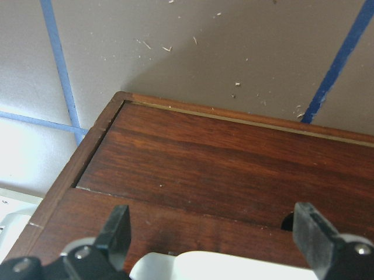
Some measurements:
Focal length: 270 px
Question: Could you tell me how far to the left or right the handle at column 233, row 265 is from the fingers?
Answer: Right 13 millimeters

